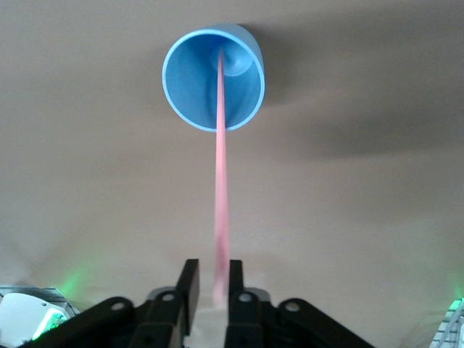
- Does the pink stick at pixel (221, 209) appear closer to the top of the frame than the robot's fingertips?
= yes
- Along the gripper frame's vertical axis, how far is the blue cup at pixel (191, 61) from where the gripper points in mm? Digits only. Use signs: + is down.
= -150
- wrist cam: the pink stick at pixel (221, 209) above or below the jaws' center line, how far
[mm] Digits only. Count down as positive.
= -35
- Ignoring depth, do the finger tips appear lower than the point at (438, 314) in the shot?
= no
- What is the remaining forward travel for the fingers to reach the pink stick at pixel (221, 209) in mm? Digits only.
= 20
